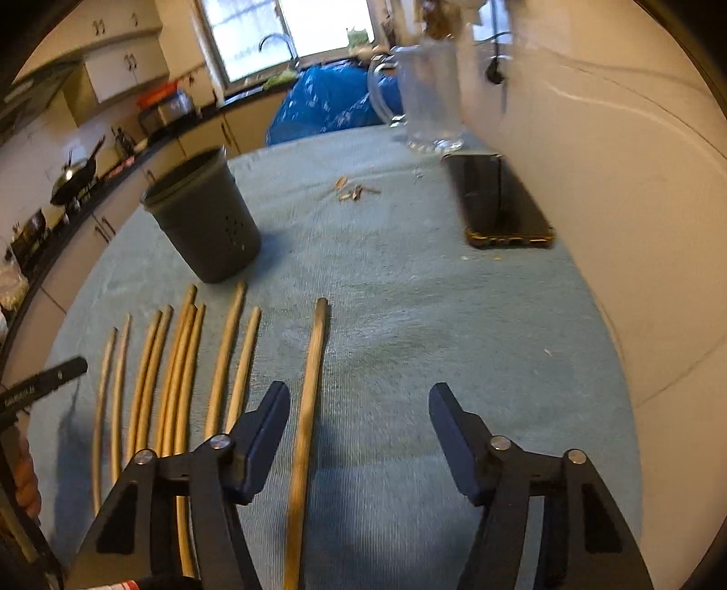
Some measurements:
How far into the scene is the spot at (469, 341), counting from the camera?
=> 15.4 centimeters
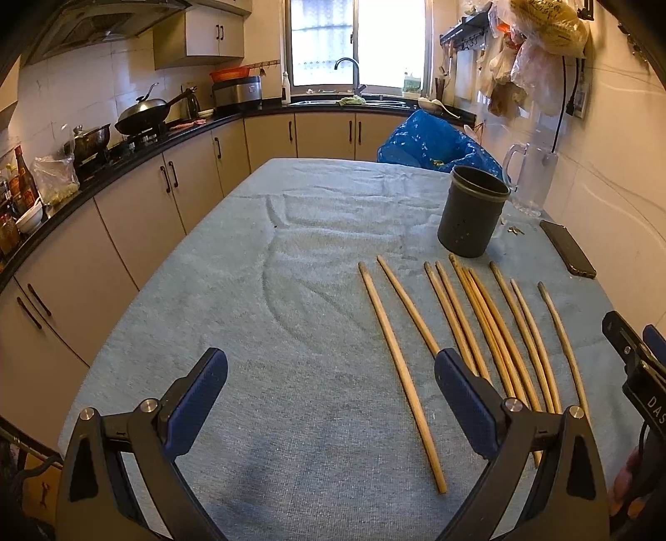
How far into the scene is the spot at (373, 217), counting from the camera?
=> 37.4 centimeters
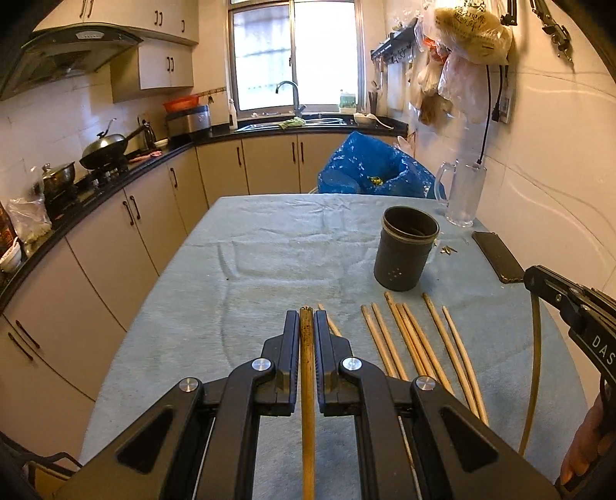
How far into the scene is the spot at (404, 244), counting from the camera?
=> 28.1 centimeters
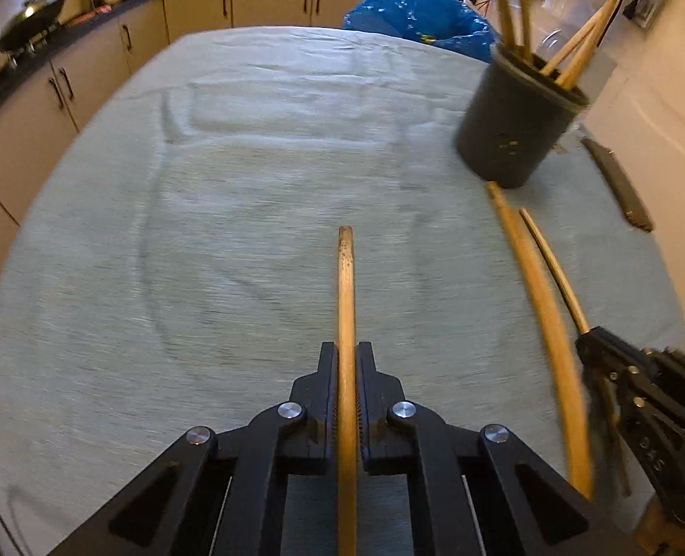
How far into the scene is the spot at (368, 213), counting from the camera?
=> 17.2 centimeters
